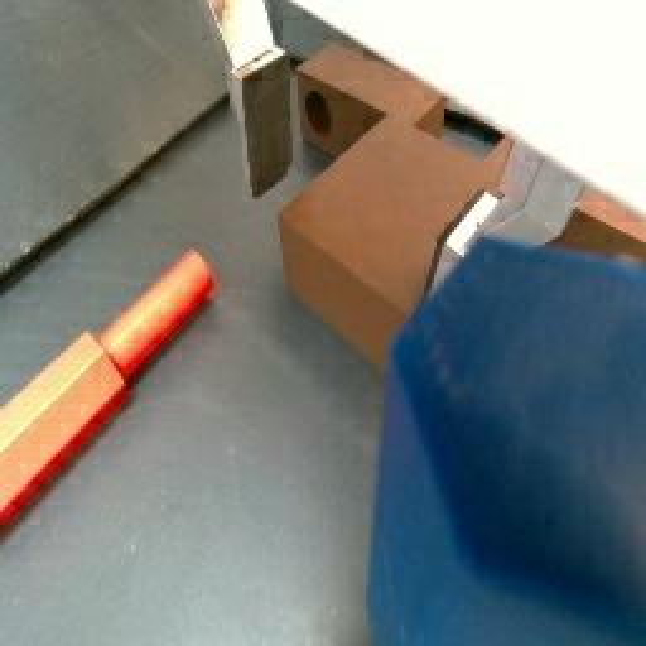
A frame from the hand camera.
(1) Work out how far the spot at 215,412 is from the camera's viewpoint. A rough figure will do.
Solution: roughly 0.14 m
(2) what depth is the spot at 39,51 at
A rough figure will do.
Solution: roughly 0.19 m
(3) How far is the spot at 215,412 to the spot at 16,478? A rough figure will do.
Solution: roughly 0.06 m
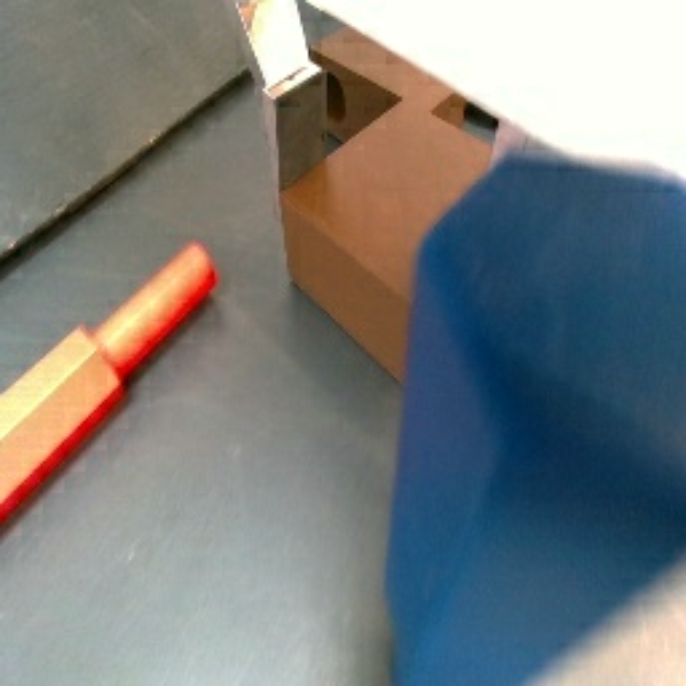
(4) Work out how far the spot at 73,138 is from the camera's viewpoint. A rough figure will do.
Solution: roughly 0.20 m
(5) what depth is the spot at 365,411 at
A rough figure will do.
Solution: roughly 0.14 m
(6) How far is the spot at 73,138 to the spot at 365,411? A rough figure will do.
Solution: roughly 0.17 m
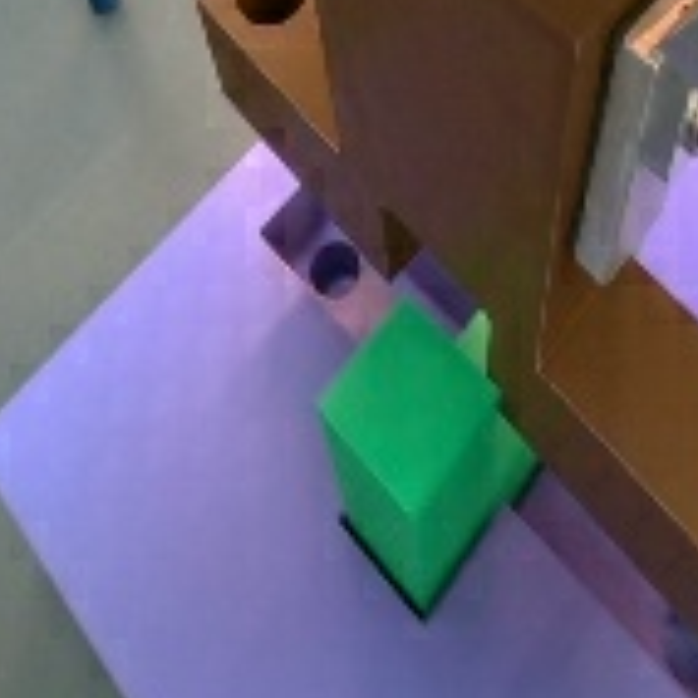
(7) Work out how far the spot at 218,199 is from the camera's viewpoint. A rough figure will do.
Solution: roughly 0.27 m
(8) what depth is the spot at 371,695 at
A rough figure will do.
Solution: roughly 0.21 m
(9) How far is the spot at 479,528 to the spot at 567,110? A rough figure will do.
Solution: roughly 0.13 m
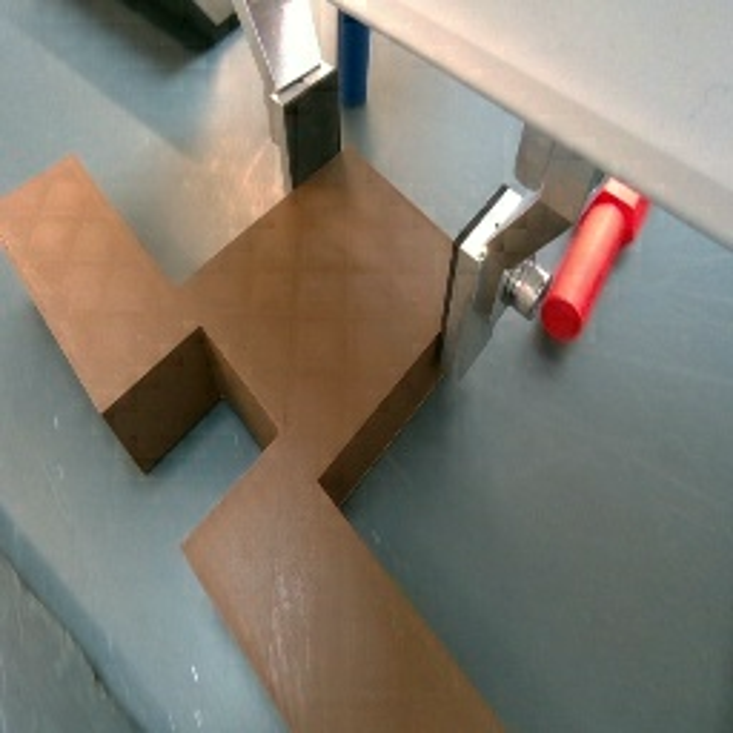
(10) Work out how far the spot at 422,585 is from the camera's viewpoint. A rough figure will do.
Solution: roughly 0.13 m
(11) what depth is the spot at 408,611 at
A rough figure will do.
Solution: roughly 0.10 m
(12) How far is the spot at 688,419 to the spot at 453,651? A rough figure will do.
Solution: roughly 0.11 m
